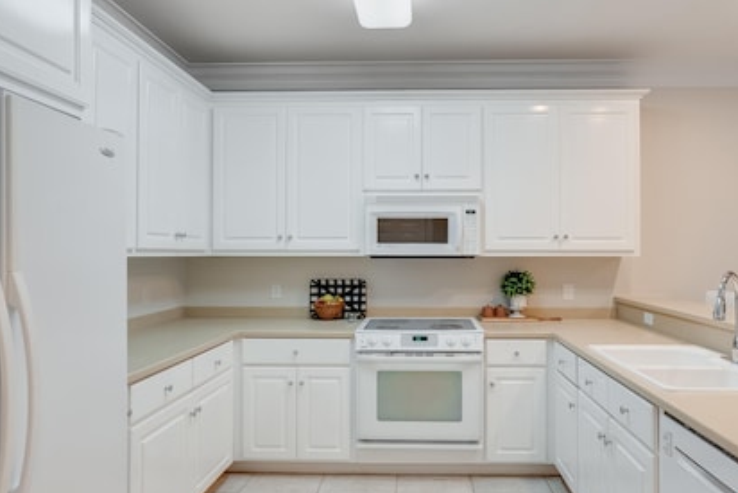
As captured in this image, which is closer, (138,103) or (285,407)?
(138,103)

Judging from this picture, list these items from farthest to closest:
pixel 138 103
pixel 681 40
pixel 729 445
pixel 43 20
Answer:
1. pixel 681 40
2. pixel 138 103
3. pixel 43 20
4. pixel 729 445

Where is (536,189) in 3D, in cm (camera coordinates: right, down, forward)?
(109, -37, 328)

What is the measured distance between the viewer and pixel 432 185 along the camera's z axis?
3.34 meters

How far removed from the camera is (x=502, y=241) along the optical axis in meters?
3.31

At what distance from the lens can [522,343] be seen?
3033 mm

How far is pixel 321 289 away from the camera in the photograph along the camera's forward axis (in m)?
3.74

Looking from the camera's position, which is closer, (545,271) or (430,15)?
(430,15)

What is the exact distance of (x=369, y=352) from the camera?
3062 millimetres

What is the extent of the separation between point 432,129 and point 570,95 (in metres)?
0.91

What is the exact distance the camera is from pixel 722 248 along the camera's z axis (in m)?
3.55

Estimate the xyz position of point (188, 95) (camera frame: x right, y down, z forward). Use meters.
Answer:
(-1.05, -0.89, 3.14)

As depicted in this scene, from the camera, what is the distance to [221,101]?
11.3 ft

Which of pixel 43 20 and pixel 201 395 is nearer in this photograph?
pixel 43 20

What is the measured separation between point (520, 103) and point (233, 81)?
201 centimetres

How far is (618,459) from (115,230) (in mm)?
1968

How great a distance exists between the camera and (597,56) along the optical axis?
3375 mm

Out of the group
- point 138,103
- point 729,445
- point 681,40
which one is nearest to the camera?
point 729,445

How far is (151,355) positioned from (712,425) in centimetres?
219

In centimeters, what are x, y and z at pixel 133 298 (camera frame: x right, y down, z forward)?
(-139, 31, 322)

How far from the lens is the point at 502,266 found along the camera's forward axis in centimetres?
364

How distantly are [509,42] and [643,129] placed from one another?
49.8 inches

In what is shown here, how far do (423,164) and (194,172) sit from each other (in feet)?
4.66
